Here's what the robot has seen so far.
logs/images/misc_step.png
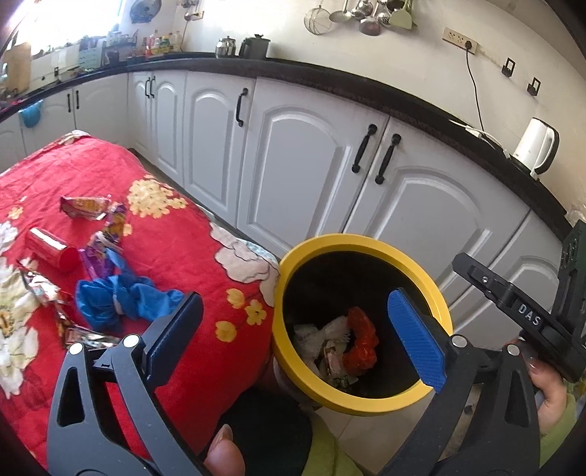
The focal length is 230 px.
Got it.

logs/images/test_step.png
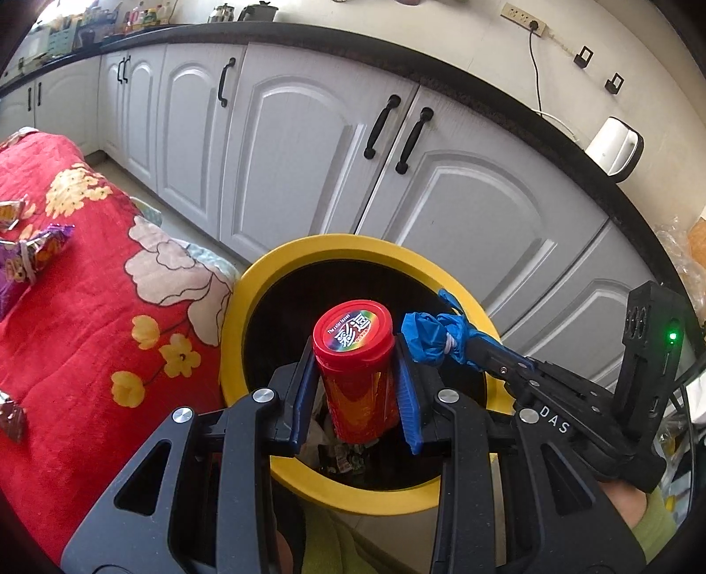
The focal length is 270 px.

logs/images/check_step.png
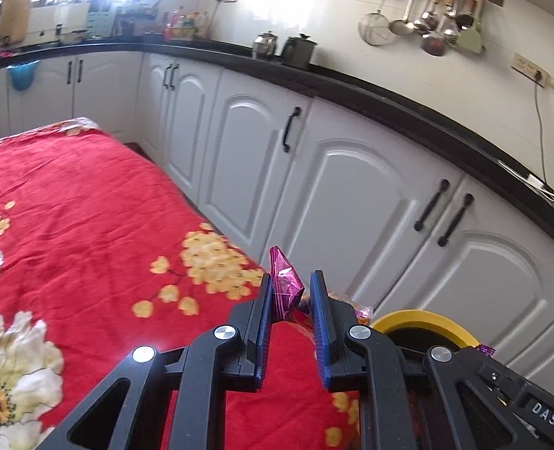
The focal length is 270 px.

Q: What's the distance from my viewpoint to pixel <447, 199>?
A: 45.5 centimeters.
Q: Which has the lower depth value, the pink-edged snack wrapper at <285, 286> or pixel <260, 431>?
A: The pink-edged snack wrapper at <285, 286>.
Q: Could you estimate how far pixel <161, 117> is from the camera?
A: 116.5 centimeters.
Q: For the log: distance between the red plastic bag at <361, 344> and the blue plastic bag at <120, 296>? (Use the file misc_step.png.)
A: 41.5 centimeters.
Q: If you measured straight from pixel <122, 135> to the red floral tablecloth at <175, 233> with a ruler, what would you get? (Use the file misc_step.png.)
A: 165.1 centimeters.
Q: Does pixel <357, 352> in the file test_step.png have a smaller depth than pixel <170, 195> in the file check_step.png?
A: Yes.
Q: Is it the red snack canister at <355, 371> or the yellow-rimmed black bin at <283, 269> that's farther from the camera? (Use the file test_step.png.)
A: The yellow-rimmed black bin.
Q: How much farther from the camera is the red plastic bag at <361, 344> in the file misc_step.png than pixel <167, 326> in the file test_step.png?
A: 28.4 centimeters.
